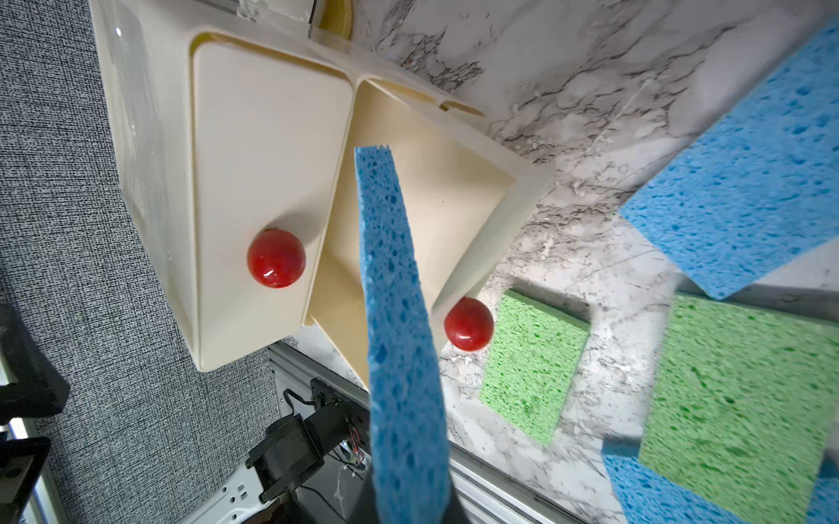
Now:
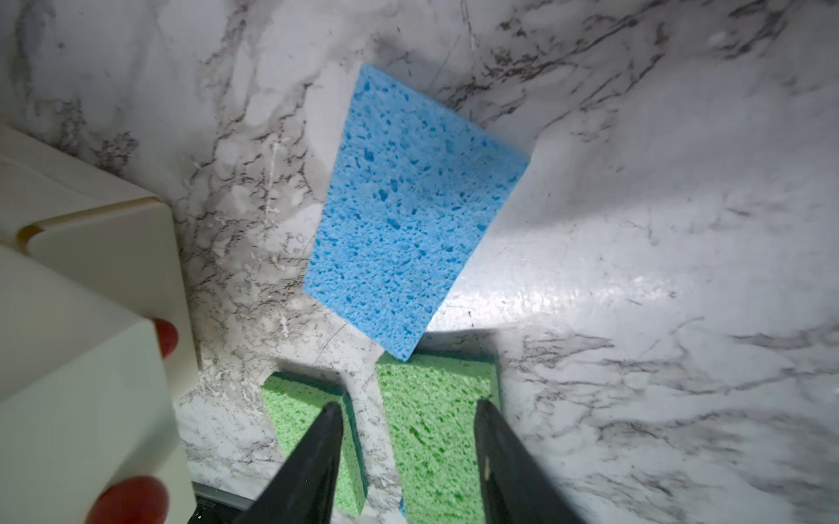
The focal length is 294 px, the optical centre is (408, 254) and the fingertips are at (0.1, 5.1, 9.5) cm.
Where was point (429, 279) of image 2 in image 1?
[816, 219]
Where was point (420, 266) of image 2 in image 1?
[809, 203]
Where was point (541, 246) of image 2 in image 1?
out of view
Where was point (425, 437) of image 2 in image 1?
[711, 379]
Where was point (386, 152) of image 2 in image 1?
[829, 88]
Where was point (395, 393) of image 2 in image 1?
[690, 328]
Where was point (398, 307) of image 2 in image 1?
[746, 243]
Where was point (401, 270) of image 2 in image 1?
[776, 206]
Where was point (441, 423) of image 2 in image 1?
[747, 369]
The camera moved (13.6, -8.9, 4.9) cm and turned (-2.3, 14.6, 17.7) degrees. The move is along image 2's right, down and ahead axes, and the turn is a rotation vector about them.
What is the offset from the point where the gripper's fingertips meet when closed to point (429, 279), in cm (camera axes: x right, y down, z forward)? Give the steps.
Match in image 1: (816, 219)
Lens distortion: small
Corrected for the turn = (816, 219) rotated by (2.3, -14.6, -17.7) degrees = (633, 132)
Disparity in x = 633 - 429 = 204 px
Pixels from centre = 633 - 408 = 225 px
Depth = (focal length * move right - pixels from centre * move ahead) / disparity = (294 * 13.6 - 225 * 4.9) / 204 = (3998.4 - 1102.5) / 204 = 2895.9 / 204 = 14.2 cm
Right of the camera = (x - centre x) * depth / focal length = (429 - 408) * 14.2 / 294 = 1.0 cm
Down from the camera = (y - centre y) * depth / focal length = (279 - 254) * 14.2 / 294 = 1.2 cm
From the fingertips = (right, down, depth) - fingertips = (1.0, 1.2, 14.2) - (0.1, 5.1, 9.5) = (0.9, -3.9, 4.7) cm
Between the fingers? no
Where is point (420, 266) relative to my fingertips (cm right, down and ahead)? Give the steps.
Match in image 1: (809, 203)
Lens distortion: small
Corrected for the turn = (809, 203) rotated by (2.3, -14.6, -17.7) degrees = (626, 121)
Disparity in x = 626 - 420 = 206 px
Pixels from centre = 626 - 408 = 218 px
Depth = (focal length * move right - pixels from centre * move ahead) / disparity = (294 * 13.6 - 218 * 4.9) / 206 = (3998.4 - 1068.2) / 206 = 2930.2 / 206 = 14.2 cm
Right of the camera = (x - centre x) * depth / focal length = (420 - 408) * 14.2 / 294 = 0.6 cm
Down from the camera = (y - centre y) * depth / focal length = (266 - 254) * 14.2 / 294 = 0.6 cm
From the fingertips = (right, down, depth) - fingertips = (0.6, 0.6, 14.2) - (0.1, 5.1, 9.5) = (0.5, -4.5, 4.7) cm
Between the fingers? no
